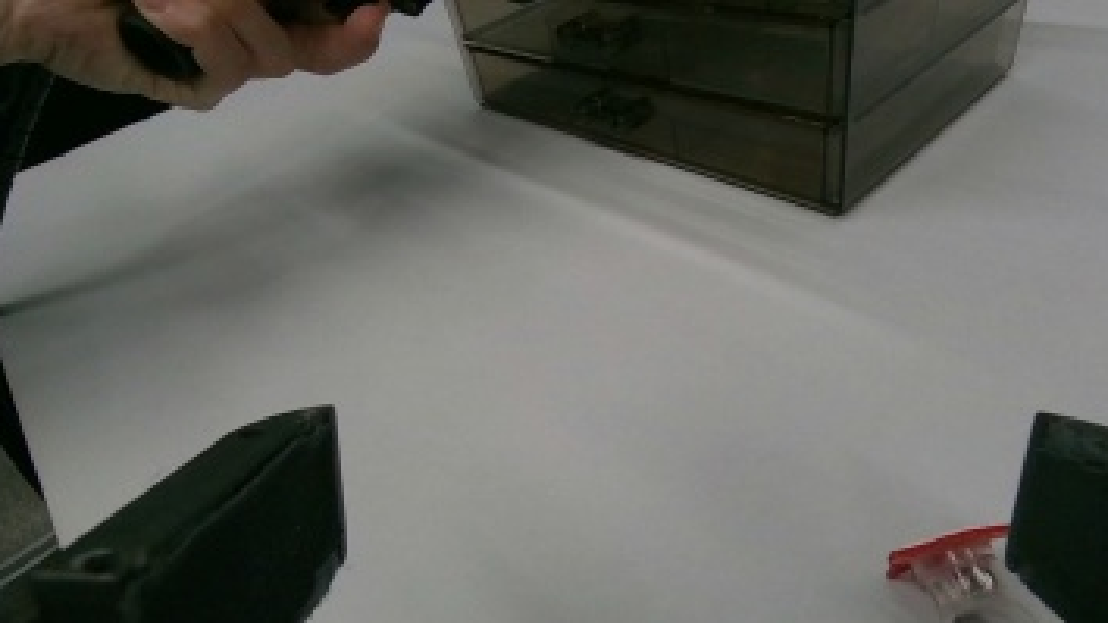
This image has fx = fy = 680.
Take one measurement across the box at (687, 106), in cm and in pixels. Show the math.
Real span ~ 23.3 cm
Endpoints: (492, 106), (965, 106)
Span in the image = 965 - 492 = 473 px
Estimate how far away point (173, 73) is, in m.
0.283
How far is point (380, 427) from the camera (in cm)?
21.9
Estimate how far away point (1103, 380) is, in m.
0.174
